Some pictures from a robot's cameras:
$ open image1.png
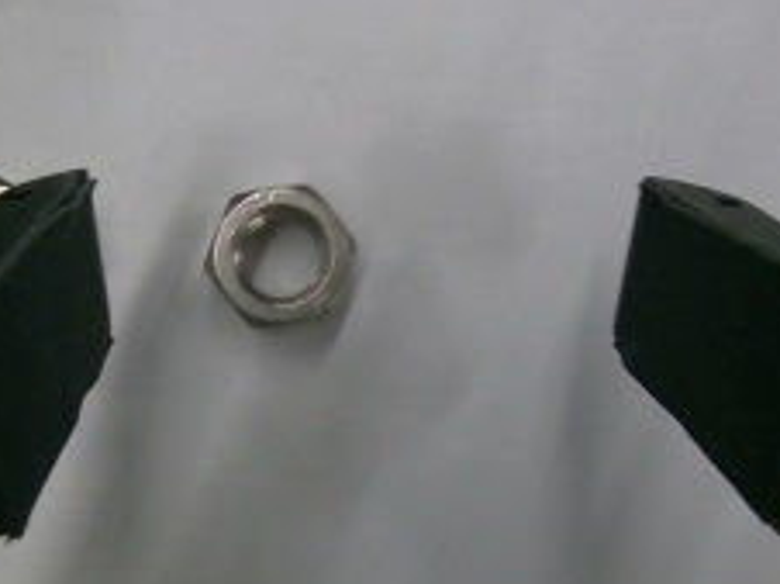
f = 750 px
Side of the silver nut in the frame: left.
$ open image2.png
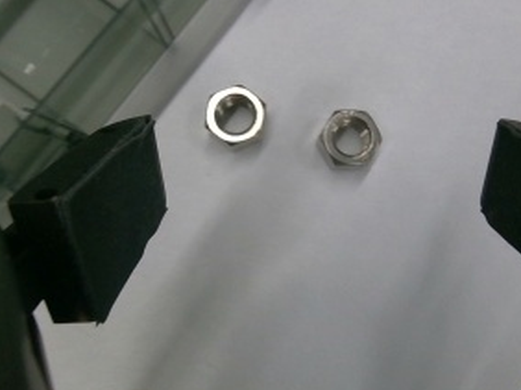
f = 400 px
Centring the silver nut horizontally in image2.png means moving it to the left.
